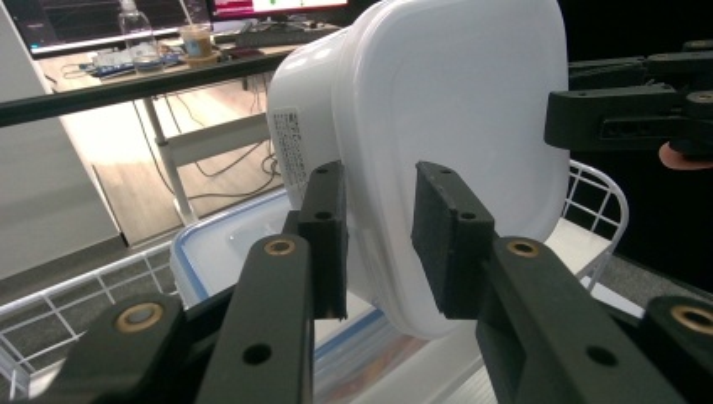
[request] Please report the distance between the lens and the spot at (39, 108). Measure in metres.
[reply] 0.747 m, roughly.
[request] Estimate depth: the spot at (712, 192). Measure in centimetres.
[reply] 104.3 cm.
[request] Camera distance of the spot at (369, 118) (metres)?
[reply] Close to 0.108 m.
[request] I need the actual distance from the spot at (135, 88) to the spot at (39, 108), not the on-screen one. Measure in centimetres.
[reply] Estimated: 18.4 cm.
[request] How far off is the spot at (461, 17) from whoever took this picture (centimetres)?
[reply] 13.1 cm.
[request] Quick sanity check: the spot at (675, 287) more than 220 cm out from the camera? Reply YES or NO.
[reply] NO
